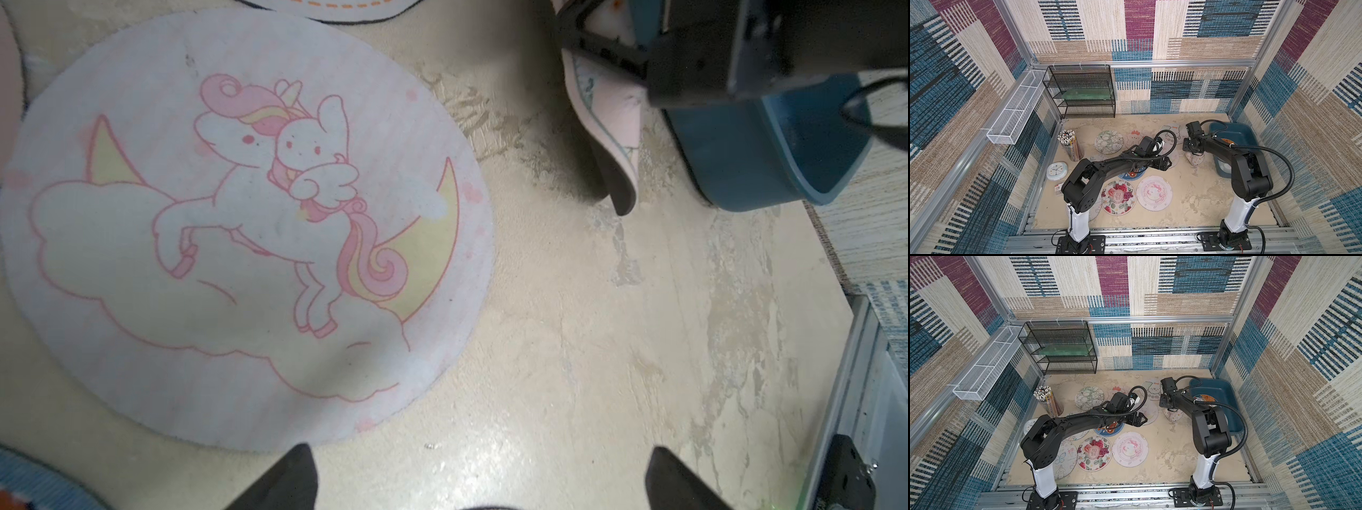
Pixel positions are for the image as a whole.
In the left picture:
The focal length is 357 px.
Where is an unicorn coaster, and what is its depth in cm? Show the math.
Pixel: (245, 229)
Edges: (171, 436), (320, 23)
Span in the image = √((320 - 171)² + (436 - 23)²) = 439 px
True span ≈ 17.0 cm
Distance from the camera = focal length · true span / span in the image = 357 · 17.0 / 439 = 13.8 cm
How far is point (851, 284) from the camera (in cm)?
45.6
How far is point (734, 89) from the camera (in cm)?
11.0
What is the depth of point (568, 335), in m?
0.210
